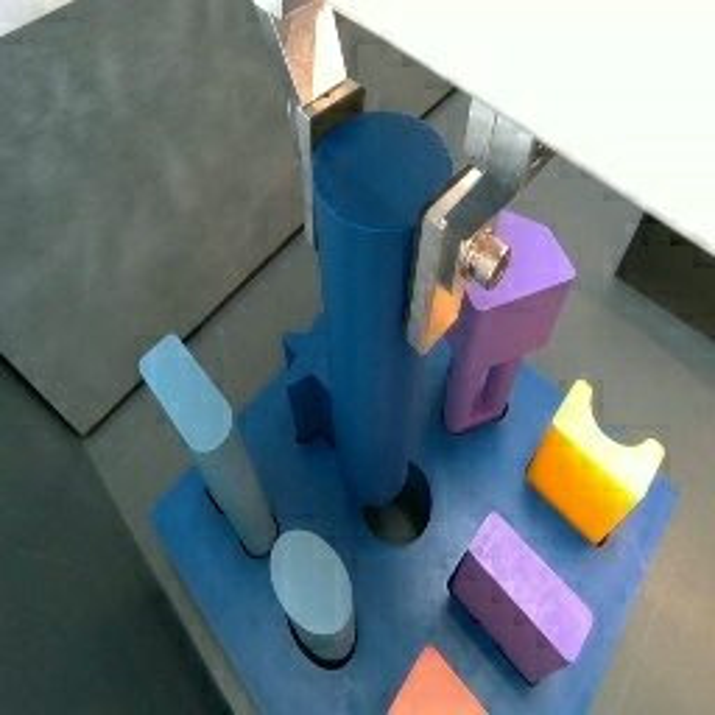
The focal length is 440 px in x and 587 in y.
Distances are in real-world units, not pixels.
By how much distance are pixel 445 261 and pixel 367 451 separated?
0.10m

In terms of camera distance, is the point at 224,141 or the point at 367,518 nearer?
the point at 367,518

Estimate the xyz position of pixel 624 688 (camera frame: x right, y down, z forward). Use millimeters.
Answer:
(164, 147, 258)

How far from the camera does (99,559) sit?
26.1 cm

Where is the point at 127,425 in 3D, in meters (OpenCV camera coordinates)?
(-0.180, 0.040, 0.353)

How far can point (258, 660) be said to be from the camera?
228mm

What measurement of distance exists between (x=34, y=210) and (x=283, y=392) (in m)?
0.21

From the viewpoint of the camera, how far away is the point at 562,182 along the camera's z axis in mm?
460

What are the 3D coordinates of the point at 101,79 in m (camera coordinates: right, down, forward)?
(-0.196, -0.167, 0.343)

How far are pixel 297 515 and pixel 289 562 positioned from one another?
6.2cm

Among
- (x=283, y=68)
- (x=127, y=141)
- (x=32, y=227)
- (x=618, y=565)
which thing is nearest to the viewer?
(x=283, y=68)

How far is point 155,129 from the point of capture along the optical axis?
1.195 feet

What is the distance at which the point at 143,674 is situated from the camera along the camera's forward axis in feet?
0.74

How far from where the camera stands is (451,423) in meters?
0.28

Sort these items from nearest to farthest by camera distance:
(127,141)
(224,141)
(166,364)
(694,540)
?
(166,364) < (694,540) < (127,141) < (224,141)

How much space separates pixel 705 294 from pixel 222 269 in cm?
41.0

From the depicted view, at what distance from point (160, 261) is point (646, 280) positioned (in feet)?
1.39

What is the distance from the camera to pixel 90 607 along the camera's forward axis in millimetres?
225

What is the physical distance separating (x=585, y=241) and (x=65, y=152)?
0.46 metres

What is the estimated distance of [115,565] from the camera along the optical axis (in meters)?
0.27

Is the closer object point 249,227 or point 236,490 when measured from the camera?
point 236,490

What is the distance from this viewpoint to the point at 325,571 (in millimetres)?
199

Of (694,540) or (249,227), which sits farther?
(249,227)
